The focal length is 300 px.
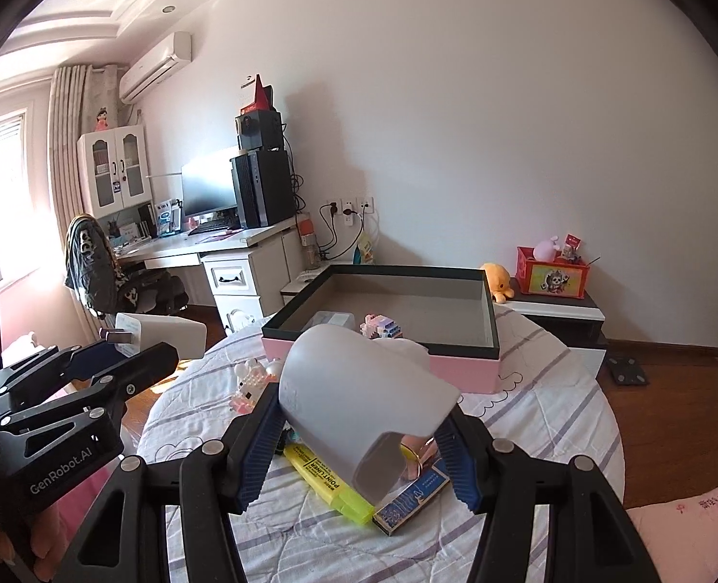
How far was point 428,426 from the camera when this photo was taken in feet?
0.224

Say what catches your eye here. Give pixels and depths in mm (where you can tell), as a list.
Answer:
- blue booklet (413, 496): 182 mm
- box (462, 370): 289 mm
- clear case (333, 318)
- yellow highlighter (326, 481): 202 mm
- small block toy (383, 326): 346 mm

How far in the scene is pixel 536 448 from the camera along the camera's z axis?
0.684ft

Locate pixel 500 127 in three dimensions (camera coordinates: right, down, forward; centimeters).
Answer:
(66.0, -78.1, 112.8)

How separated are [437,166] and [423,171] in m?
0.073

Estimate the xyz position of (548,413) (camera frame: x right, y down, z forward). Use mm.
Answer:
(198, 121, 242)

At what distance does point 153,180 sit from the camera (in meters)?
1.902

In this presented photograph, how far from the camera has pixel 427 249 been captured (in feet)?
4.849

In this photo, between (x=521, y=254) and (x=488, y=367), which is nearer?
(x=488, y=367)

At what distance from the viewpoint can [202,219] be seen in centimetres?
178.5

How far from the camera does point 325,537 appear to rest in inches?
6.38

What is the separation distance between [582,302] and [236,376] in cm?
136.0

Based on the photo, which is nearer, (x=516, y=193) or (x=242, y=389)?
(x=242, y=389)

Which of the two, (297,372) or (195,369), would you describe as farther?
(195,369)

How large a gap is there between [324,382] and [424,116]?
146.8 cm

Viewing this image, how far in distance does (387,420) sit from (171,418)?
0.332m

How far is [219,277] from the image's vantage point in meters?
1.260

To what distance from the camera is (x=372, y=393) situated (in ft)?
0.255
